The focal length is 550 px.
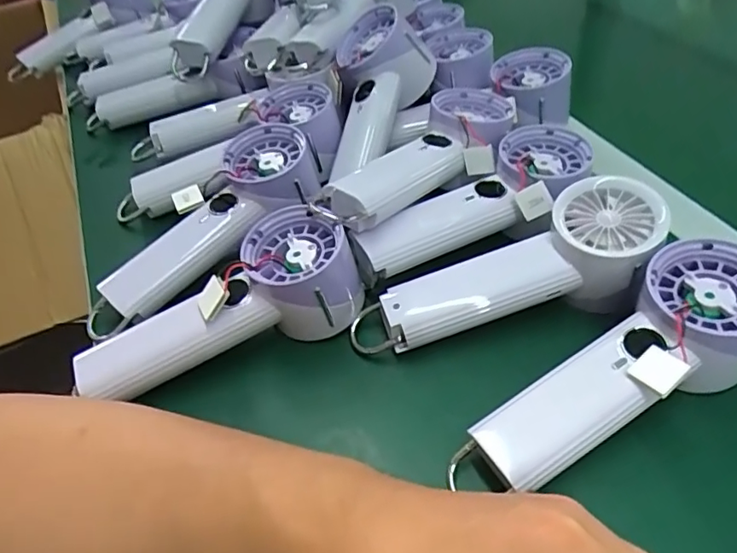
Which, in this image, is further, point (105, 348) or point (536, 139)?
point (536, 139)

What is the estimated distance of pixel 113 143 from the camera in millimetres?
521

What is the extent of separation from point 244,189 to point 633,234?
0.252m

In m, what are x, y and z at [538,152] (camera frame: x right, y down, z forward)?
(0.122, -0.089, 0.395)

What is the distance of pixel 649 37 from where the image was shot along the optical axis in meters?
0.917

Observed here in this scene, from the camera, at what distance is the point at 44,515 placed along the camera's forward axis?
0.237 m

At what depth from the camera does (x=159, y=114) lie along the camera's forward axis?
19.85 inches

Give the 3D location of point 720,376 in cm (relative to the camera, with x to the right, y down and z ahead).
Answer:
(19.1, 5.4, 29.8)

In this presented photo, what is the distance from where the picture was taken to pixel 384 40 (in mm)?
427

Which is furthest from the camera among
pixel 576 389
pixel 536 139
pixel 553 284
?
pixel 536 139

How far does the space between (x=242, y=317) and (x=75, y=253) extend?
362mm

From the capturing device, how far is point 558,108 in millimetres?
451

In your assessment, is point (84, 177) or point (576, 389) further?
point (84, 177)

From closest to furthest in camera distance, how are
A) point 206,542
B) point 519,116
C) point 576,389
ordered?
point 206,542
point 576,389
point 519,116

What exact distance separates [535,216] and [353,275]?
0.407 ft

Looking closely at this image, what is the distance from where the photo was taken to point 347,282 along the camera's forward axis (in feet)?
1.134

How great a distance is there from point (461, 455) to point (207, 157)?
31.0cm

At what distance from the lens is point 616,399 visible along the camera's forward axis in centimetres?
26.9

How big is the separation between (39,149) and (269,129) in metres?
0.324

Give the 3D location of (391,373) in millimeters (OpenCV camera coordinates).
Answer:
(14, 59, 332)

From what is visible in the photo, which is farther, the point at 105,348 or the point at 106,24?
the point at 106,24

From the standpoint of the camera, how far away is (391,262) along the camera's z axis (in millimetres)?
351

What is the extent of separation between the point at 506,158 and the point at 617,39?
72.4 cm
